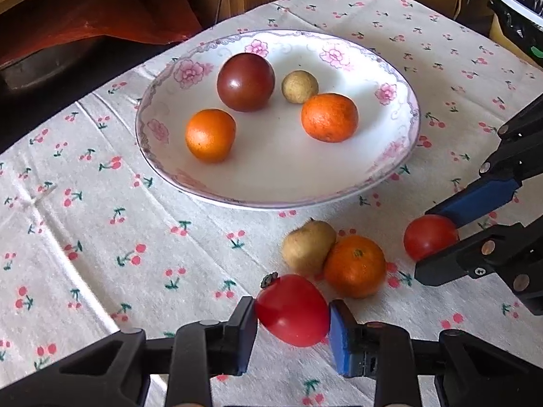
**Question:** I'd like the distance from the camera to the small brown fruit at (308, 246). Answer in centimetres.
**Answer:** Maybe 17.2 cm.

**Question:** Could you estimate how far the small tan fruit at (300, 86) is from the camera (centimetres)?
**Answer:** About 23.7 cm.

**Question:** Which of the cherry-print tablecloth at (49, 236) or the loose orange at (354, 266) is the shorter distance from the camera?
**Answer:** The loose orange sits closer.

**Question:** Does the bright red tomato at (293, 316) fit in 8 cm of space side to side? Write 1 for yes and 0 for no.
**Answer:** 1

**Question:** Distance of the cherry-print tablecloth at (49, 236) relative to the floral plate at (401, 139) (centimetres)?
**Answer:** Approximately 22.8 cm.

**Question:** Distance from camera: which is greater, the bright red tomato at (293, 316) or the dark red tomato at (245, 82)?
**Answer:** That would be the dark red tomato.

